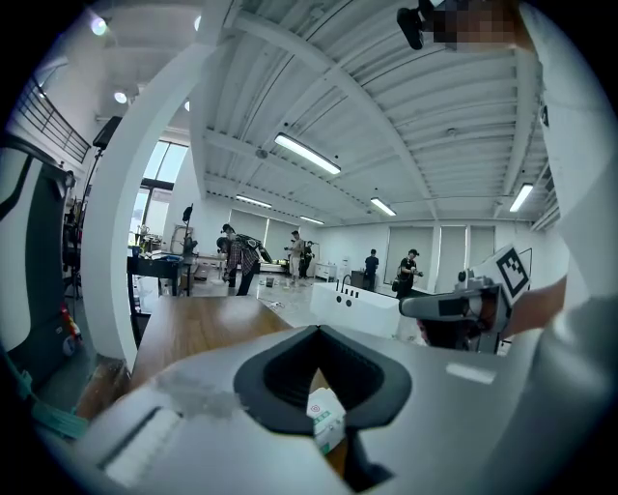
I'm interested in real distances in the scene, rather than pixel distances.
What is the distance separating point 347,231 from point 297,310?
383.2 centimetres

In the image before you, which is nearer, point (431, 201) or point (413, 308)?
point (413, 308)

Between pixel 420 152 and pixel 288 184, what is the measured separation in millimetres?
3053

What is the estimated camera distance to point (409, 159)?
181.1 centimetres

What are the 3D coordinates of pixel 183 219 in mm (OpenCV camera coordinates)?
(-2338, -602, 2107)

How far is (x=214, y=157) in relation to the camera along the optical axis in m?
2.550

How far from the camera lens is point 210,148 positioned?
2.244 metres

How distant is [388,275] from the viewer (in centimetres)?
469.2

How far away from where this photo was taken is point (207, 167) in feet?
9.718

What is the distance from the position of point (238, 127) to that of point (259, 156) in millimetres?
650

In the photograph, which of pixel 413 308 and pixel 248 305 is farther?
pixel 248 305

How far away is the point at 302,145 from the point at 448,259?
470.5cm

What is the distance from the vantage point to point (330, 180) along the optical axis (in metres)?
3.180

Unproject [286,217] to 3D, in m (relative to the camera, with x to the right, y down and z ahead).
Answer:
(-0.976, -1.317, 5.189)

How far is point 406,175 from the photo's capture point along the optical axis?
7.979 feet

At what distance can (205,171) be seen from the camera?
311.0 centimetres

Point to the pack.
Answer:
[327, 417]

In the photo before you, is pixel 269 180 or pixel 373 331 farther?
pixel 269 180
